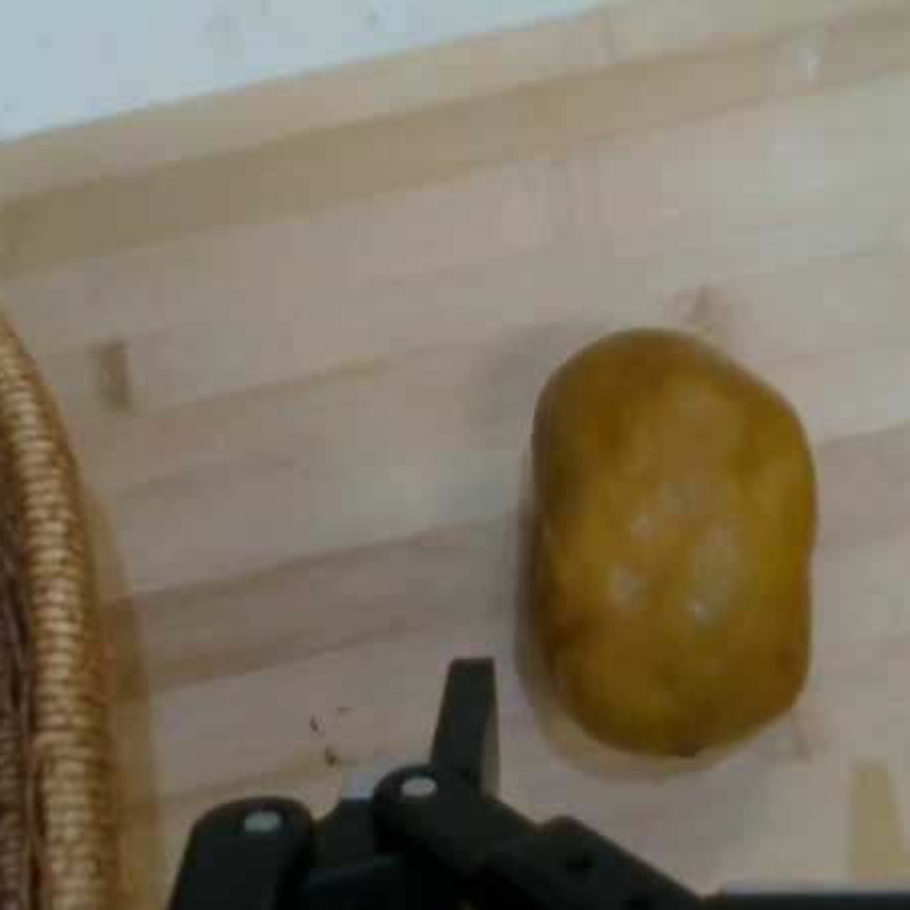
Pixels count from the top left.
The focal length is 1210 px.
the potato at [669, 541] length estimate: 9.0 centimetres.
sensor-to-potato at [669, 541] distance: 23.4 centimetres.
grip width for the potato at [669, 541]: 5.8 centimetres.
